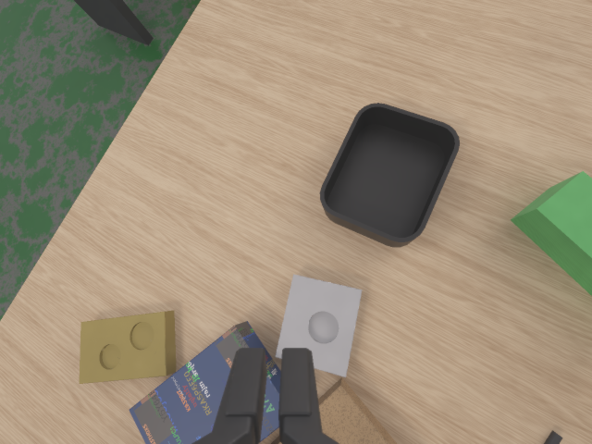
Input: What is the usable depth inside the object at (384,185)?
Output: About 3.0 centimeters.
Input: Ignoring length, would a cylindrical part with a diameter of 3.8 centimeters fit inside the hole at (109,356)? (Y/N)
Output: N.
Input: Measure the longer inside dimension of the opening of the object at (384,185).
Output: About 10.2 centimeters.
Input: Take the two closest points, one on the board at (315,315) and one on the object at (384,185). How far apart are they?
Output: About 4.5 centimeters.
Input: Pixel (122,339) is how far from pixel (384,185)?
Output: About 28.4 centimeters.
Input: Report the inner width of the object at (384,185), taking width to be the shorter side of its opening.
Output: About 8.3 centimeters.
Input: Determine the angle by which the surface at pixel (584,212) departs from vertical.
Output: About 90°.
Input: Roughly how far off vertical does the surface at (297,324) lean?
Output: About 90°.
